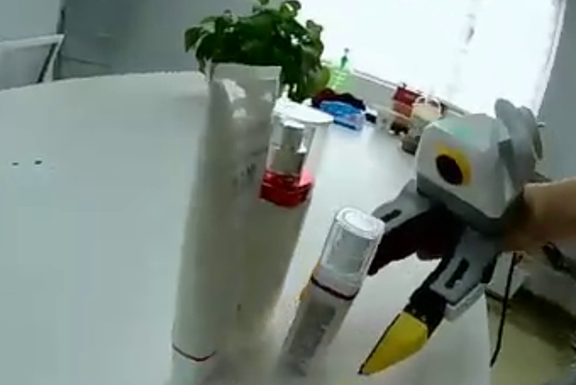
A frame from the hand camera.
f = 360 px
Which direction word would mislead someone about where the white tube at pixel <244, 92> is relative to the small white bottle at pixel <337, 277>, left or right?
right

Counting pixel columns from the left edge, does the white tube at pixel <244, 92> sit in a higher-numbered column than the small white bottle at pixel <337, 277>?
no

If a point cloud filter discards everything beyond a cutoff distance, which of the white tube at pixel <244, 92> or the small white bottle at pixel <337, 277> could survive while the other is cut?
the white tube

